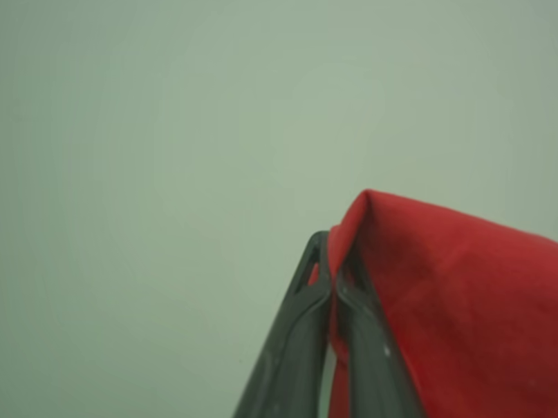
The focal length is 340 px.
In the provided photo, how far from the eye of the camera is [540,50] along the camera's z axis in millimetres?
480

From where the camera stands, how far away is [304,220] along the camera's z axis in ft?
1.578

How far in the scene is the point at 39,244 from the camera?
45.9 centimetres

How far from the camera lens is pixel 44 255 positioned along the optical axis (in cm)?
46.0

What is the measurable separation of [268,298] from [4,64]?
436 mm

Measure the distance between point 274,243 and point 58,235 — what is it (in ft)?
0.899

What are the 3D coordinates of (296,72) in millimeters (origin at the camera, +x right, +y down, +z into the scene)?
(26, -185, 465)

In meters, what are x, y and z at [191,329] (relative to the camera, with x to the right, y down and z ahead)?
(-0.120, 0.171, 0.480)

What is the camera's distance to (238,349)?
1.598 ft

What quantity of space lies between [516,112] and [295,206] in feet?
1.264

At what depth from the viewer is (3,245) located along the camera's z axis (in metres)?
0.455

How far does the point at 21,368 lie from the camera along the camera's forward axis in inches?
18.35

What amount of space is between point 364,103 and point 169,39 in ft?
0.878

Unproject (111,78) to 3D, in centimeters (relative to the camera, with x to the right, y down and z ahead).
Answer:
(-20.4, -16.1, 45.1)

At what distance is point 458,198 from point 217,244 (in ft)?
1.219

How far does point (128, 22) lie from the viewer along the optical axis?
44.7cm

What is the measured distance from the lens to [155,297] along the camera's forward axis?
47.4 cm

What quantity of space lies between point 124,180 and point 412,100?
0.412 meters
